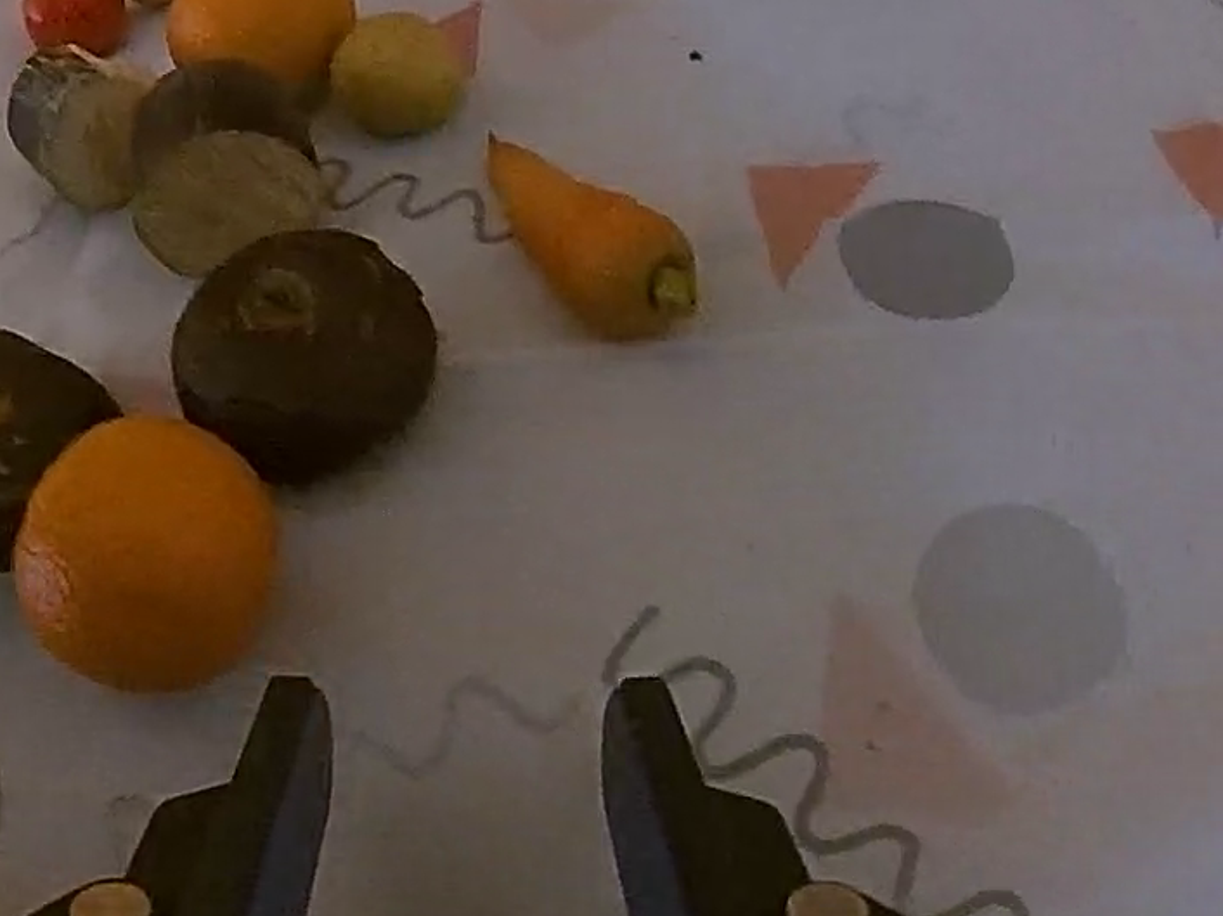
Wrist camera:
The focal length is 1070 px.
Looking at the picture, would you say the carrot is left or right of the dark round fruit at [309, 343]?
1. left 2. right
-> 2. right
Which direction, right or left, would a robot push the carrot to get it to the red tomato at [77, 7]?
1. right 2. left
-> 2. left
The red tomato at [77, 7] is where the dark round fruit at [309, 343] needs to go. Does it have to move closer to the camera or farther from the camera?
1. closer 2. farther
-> 2. farther
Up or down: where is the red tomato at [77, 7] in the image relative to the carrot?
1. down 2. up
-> 2. up
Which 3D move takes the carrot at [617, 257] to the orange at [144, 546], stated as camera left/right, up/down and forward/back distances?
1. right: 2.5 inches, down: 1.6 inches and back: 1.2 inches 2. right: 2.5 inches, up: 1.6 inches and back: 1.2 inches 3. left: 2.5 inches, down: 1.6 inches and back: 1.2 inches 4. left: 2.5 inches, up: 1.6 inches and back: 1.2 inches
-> 3. left: 2.5 inches, down: 1.6 inches and back: 1.2 inches
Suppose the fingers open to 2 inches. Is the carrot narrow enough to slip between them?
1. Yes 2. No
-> 1. Yes
